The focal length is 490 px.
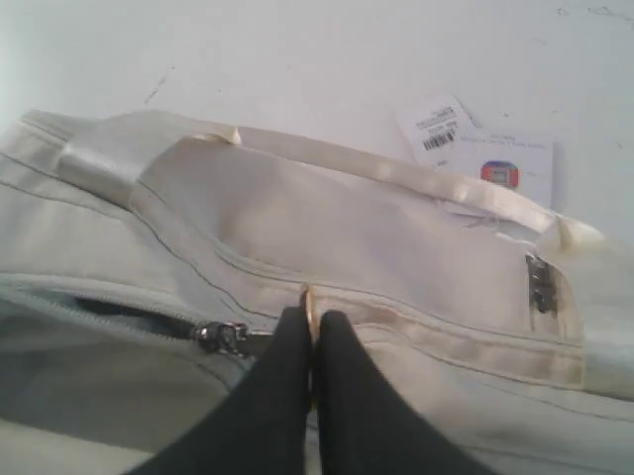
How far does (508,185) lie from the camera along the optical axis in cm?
35.9

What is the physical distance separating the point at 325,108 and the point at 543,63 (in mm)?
172

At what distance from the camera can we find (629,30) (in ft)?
1.25

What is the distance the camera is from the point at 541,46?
0.39 metres

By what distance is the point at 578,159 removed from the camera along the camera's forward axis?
353 mm

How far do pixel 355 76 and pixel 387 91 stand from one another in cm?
3.1

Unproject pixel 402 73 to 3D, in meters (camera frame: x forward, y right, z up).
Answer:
(0.402, 0.071, 0.118)

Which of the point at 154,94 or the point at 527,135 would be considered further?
the point at 154,94

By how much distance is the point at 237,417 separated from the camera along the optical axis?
0.07 metres

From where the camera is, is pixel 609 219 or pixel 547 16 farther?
pixel 547 16

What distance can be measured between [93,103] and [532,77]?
36.9 centimetres

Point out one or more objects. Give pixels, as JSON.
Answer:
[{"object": "slider", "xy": [223, 337]}]

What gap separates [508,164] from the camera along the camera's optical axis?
14.34 inches

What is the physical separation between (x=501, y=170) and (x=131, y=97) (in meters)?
0.32

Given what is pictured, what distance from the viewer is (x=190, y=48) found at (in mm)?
441

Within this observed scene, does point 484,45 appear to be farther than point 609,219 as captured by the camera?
Yes

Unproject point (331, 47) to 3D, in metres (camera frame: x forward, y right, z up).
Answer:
(0.418, 0.013, 0.144)

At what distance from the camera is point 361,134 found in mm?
390
